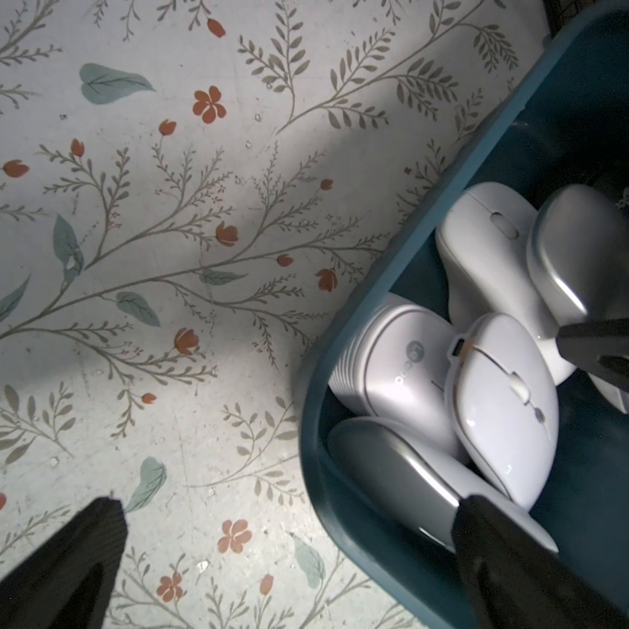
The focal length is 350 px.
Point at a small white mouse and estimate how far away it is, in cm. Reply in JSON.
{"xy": [500, 385], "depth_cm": 13.9}
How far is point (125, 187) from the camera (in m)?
0.167
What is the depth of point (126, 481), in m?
0.166
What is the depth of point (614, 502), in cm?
16.6
